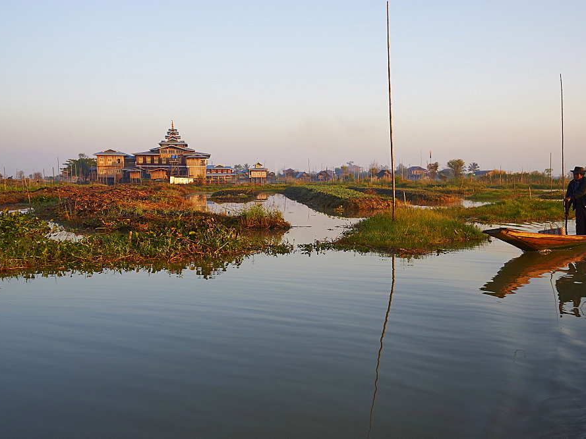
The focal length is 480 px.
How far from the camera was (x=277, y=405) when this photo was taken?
155 inches

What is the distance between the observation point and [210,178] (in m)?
67.0

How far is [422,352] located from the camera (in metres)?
4.95

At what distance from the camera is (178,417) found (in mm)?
3753

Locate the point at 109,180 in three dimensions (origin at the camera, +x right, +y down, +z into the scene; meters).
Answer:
(-24.02, -5.10, 62.63)

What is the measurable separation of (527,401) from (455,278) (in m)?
4.96

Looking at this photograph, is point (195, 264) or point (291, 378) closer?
point (291, 378)

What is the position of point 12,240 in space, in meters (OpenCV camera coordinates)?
(-6.99, 0.53, 11.93)

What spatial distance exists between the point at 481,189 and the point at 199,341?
44579 millimetres

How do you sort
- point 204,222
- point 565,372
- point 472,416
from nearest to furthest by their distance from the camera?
point 472,416, point 565,372, point 204,222

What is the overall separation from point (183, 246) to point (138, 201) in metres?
13.8

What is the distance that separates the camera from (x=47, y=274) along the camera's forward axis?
936 centimetres

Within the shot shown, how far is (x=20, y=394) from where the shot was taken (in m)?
4.17

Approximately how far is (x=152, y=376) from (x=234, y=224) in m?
11.9

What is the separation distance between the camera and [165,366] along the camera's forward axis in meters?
4.74

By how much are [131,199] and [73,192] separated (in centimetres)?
750

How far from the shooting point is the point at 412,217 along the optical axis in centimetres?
1515

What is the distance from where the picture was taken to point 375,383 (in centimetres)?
427

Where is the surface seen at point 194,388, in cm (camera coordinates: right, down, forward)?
(-87, 150, 423)

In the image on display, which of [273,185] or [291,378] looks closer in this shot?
[291,378]

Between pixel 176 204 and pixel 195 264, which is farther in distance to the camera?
pixel 176 204

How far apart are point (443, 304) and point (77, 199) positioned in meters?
20.4

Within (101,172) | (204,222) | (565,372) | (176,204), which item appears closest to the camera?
(565,372)
